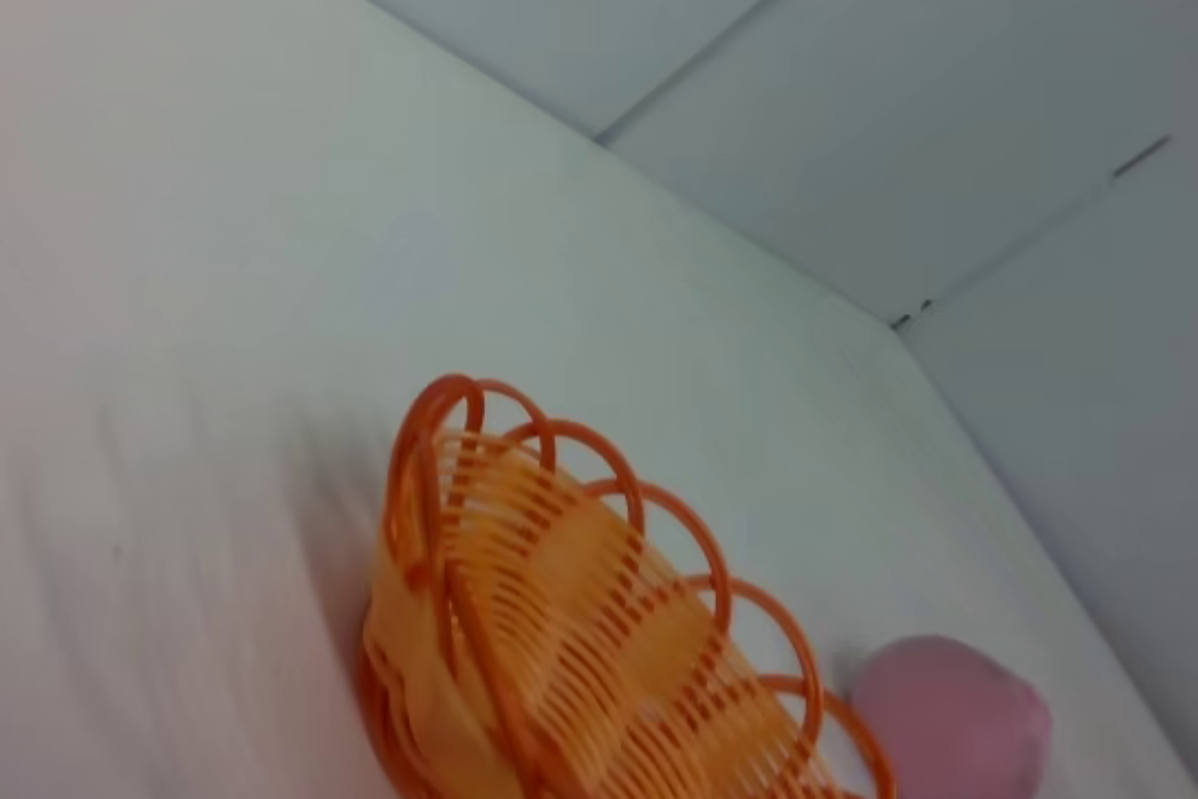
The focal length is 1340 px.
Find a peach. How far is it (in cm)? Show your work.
Position in the image: (952, 736)
Edge pixels: (873, 731), (1051, 731)
Size in the image = 1051 − 873 = 178 px
Physical size ≈ 5.2 cm
Distance from the camera = focal length × physical size / size in the image = 1340 × 5.2 / 178 = 39.1 cm
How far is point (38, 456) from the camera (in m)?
0.22
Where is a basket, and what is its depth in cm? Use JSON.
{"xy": [573, 654], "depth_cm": 28.5}
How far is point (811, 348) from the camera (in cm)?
68.1
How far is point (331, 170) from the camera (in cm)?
37.3
